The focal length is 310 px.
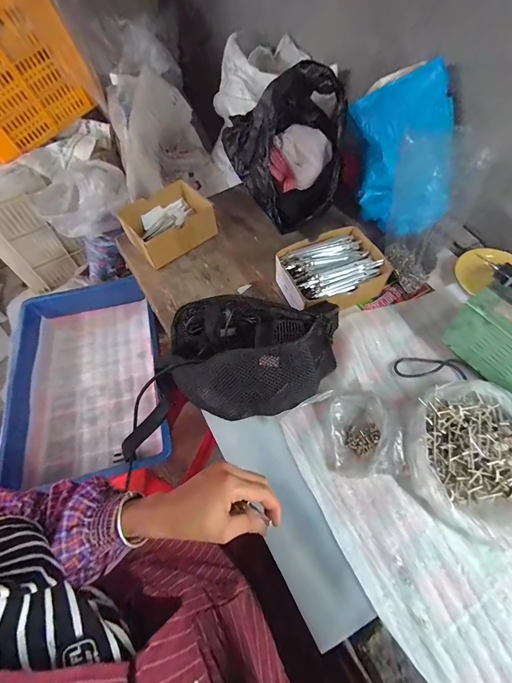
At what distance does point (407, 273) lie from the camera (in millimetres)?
546

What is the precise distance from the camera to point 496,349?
42.5cm

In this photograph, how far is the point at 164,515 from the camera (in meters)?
0.308

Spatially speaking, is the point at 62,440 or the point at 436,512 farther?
the point at 62,440

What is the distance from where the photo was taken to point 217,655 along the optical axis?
1.156 ft

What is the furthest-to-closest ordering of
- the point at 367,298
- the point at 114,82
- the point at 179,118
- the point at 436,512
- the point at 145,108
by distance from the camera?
the point at 179,118 → the point at 145,108 → the point at 114,82 → the point at 367,298 → the point at 436,512

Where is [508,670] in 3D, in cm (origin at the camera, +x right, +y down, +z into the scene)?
(25.8, 33.6, 31.7)

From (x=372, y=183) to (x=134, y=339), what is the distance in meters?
0.591

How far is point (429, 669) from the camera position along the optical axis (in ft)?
1.044

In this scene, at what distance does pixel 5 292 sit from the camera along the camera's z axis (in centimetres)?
131.6

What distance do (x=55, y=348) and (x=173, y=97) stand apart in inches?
27.83

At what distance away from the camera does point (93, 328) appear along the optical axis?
74.7 centimetres

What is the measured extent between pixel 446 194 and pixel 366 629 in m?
0.646

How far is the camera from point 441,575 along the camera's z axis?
358 mm

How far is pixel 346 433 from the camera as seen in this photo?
1.438 feet

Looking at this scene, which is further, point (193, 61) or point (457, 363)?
point (193, 61)

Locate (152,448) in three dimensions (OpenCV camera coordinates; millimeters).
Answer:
(-198, 203, 593)

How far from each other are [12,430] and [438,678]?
73.6 cm

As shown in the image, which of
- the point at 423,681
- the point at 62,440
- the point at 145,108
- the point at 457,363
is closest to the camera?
the point at 423,681

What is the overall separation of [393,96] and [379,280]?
1.000 feet

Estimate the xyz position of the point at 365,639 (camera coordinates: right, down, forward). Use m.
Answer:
(0.115, 0.313, 0.327)

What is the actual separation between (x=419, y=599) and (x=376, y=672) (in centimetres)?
8.4

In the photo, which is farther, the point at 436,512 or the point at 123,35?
the point at 123,35
